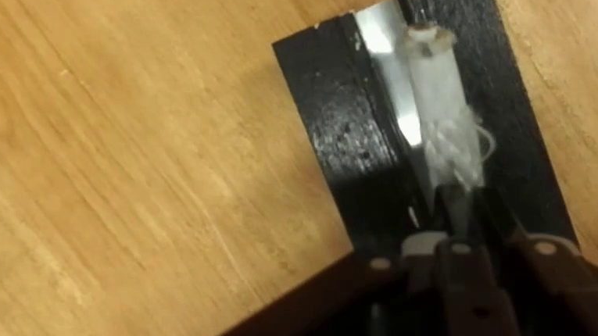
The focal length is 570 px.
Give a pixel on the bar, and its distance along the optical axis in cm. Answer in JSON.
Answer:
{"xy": [342, 122], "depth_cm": 17.9}

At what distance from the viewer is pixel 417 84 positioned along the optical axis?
0.534 feet

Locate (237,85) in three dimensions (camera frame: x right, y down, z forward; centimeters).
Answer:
(-2.5, -3.4, 23.8)

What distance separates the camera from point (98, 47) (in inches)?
9.54

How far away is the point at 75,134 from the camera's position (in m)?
0.249

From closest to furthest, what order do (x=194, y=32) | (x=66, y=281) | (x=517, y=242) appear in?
1. (x=517, y=242)
2. (x=194, y=32)
3. (x=66, y=281)

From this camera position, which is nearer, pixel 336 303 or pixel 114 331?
pixel 336 303

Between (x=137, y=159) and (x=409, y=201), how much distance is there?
0.122 metres

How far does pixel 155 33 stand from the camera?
239 millimetres

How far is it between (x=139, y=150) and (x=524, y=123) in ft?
0.508

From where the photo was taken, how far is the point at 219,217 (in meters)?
0.247

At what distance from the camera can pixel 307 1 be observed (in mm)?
229

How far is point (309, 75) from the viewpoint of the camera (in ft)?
0.583

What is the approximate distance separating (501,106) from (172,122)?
0.135 meters

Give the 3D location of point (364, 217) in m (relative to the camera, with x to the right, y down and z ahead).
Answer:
(0.021, 0.016, 0.183)

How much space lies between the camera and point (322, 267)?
245mm

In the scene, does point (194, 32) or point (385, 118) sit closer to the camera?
point (385, 118)

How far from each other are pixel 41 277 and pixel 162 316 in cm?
5.4
